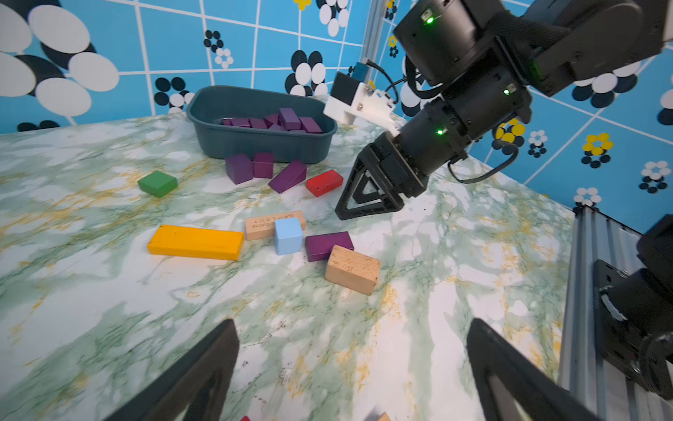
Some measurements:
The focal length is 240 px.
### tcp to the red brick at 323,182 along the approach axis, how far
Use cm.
30.4

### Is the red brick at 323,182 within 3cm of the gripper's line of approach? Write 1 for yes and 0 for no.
0

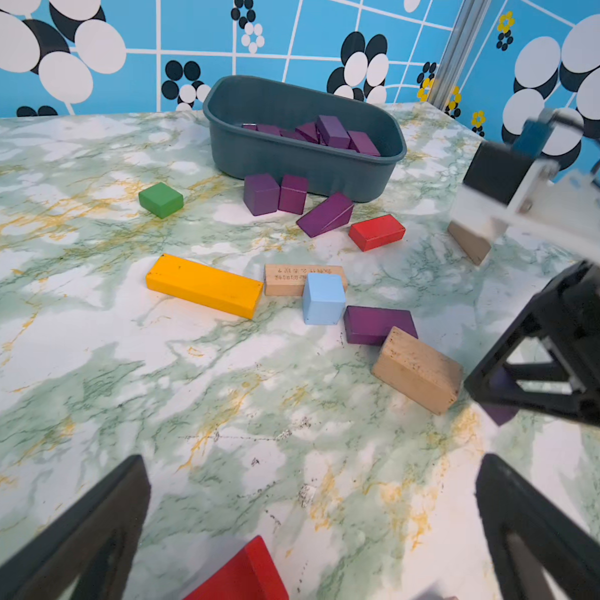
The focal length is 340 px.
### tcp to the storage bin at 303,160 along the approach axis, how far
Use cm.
34.5

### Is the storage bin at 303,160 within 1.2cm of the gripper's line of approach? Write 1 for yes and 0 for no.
0

